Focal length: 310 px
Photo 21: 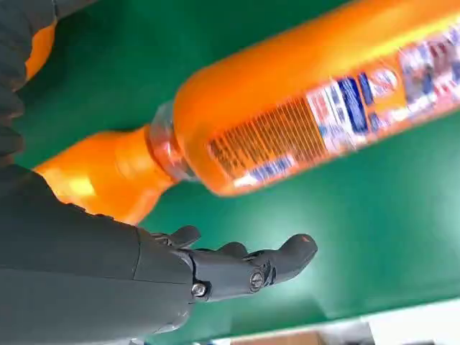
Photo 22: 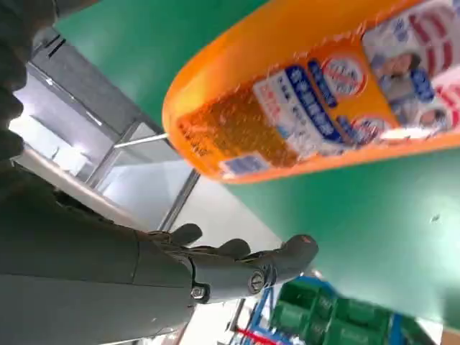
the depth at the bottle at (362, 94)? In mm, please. about 114 mm
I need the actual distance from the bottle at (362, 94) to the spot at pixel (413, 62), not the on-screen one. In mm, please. about 20 mm
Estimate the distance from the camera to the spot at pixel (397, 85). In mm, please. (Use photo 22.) about 106 mm
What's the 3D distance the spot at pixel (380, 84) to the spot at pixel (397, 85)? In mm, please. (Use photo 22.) about 6 mm
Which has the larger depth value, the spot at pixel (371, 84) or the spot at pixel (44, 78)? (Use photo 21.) the spot at pixel (44, 78)
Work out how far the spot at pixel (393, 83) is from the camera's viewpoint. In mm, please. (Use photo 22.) about 106 mm
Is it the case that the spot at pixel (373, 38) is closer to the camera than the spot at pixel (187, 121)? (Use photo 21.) yes
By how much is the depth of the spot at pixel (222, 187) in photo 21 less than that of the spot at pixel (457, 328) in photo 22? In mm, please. 287 mm
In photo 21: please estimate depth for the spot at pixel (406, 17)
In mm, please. about 152 mm
